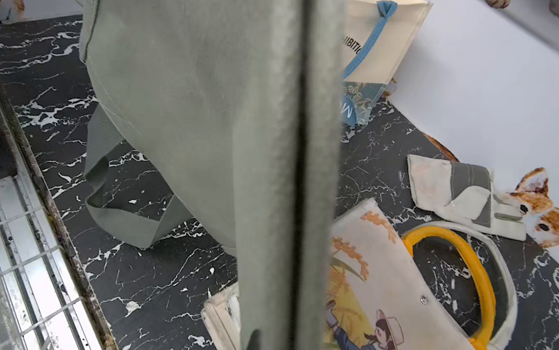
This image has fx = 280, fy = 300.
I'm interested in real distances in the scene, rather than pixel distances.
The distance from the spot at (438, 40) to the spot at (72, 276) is 761 mm.
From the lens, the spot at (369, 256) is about 397 mm away.
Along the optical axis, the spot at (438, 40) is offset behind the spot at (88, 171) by 236 mm.
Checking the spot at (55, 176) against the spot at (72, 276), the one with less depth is the spot at (72, 276).
